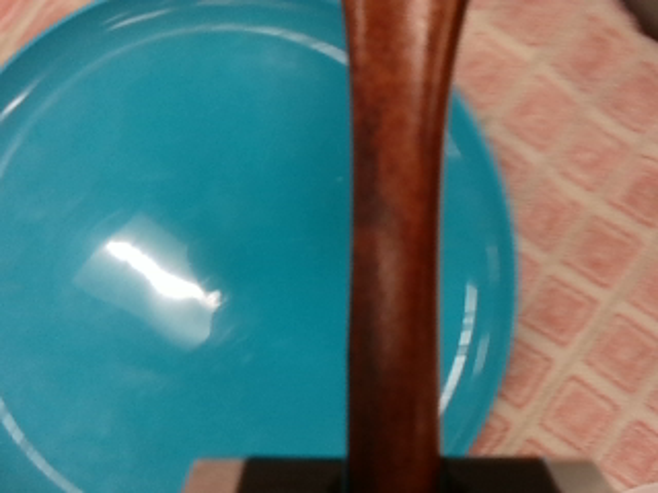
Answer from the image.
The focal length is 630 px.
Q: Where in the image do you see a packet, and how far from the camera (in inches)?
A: I can't tell, because I don't see any packet.
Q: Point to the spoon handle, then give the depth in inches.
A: 401,226, 3 inches
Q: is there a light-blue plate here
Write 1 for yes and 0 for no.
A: 1
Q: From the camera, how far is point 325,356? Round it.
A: 8 inches
